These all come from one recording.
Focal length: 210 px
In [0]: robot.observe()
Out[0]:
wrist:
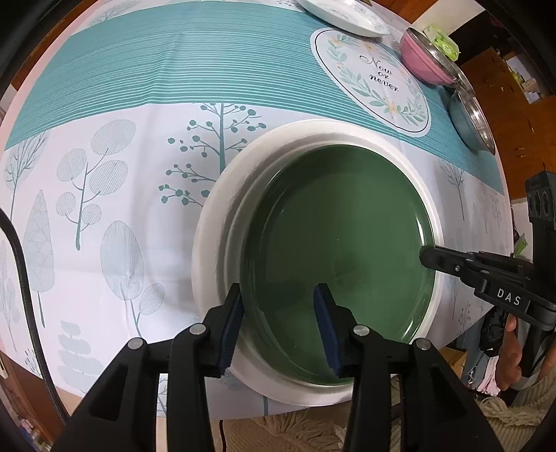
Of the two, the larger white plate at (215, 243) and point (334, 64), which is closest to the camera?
The larger white plate at (215, 243)
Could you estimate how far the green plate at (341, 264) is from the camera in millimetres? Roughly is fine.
144 millimetres
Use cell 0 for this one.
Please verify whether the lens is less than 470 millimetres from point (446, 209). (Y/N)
Y
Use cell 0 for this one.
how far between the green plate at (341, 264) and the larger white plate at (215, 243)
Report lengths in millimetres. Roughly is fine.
85 millimetres
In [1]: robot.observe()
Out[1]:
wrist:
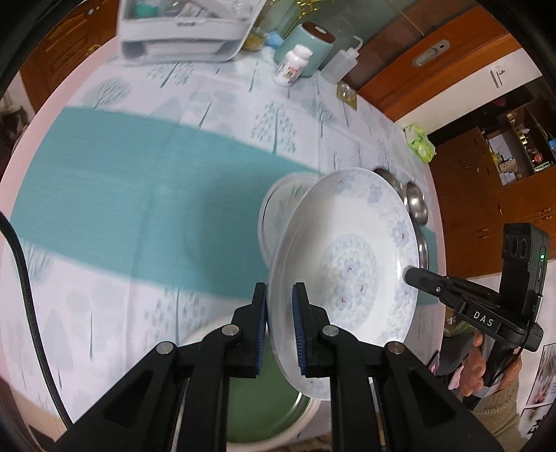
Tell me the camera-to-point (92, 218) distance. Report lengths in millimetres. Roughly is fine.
189 millimetres
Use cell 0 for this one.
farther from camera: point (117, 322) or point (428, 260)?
Point (428, 260)
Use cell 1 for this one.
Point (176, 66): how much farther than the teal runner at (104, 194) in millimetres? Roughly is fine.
78 millimetres
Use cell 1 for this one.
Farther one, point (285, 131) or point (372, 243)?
Point (285, 131)
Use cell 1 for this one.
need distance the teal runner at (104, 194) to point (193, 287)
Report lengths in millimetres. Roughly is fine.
166 millimetres
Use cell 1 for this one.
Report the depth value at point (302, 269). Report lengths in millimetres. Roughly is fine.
139 millimetres
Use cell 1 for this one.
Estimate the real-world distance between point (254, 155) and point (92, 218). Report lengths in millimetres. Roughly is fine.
248 millimetres
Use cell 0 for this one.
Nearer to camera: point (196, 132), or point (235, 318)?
Point (235, 318)
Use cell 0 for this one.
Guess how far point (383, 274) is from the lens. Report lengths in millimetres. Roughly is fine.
153 millimetres
